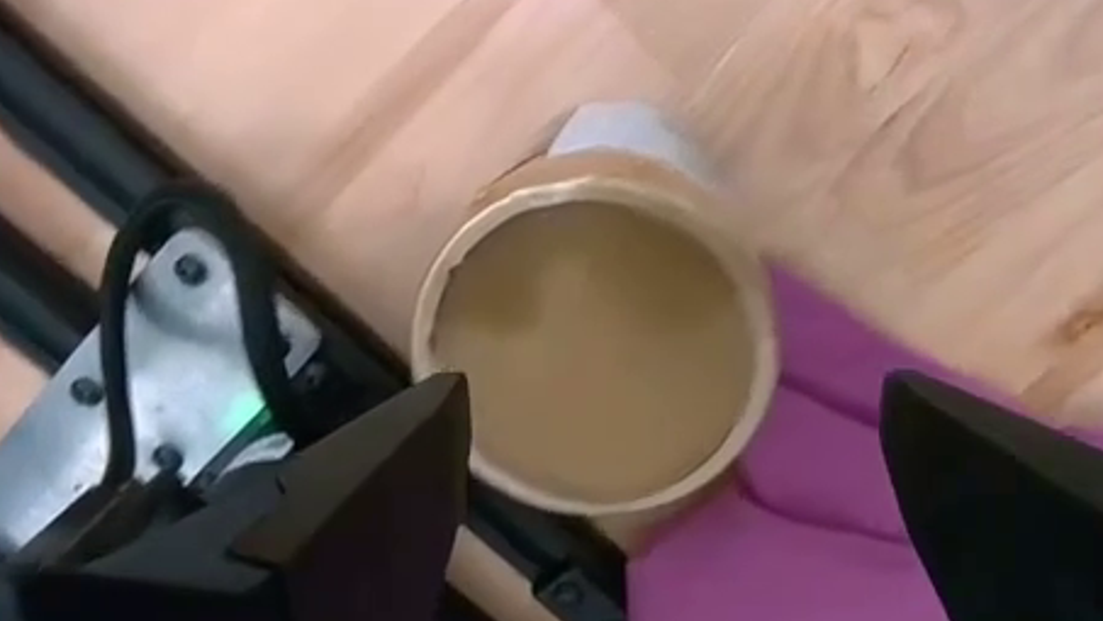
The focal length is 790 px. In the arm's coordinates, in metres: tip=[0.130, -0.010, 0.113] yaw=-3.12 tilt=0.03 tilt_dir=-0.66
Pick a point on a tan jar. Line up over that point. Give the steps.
Tan jar: at (597, 366)
Spot straight below the gripper: (658, 356)
Offset right in the picture ≈ -0.010 m
Offset up in the picture ≈ -0.002 m
Picture right, in the arm's axes = (cos(yaw), sin(yaw)) = (cos(-3.12), sin(-3.12)) = (-1.000, -0.022)
Picture up, in the arm's axes = (-sin(yaw), cos(yaw)) = (0.022, -1.000)
Move = offset right × picture right + offset up × picture up = -0.010 × (-1.000, -0.022) + (-0.002) × (0.022, -1.000) = (0.010, 0.002) m
New position = tip + move = (0.130, -0.010) + (0.010, 0.002) = (0.140, -0.008) m
Length of the move = √(0.010² + 0.002²) = 0.010 m
Lined up before the move (within 0.02 m)? 0.010 < 0.02, so yes
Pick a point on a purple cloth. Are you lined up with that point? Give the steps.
Purple cloth: at (831, 592)
Spot straight below the gripper: (658, 356)
Offset right in the picture ≈ 0.056 m
Offset up in the picture ≈ -0.108 m
Picture right, in the arm's axes = (cos(yaw), sin(yaw)) = (cos(-3.12), sin(-3.12)) = (-1.000, -0.022)
Picture up, in the arm's axes = (-sin(yaw), cos(yaw)) = (0.022, -1.000)
Move = offset right × picture right + offset up × picture up = 0.056 × (-1.000, -0.022) + (-0.108) × (0.022, -1.000) = (-0.058, 0.107) m
New position = tip + move = (0.130, -0.010) + (-0.058, 0.107) = (0.072, 0.097) m
Length of the move = √((-0.058)² + 0.107²) = 0.122 m
Lined up (within 0.02 m)? 0.122 ≥ 0.02, so no
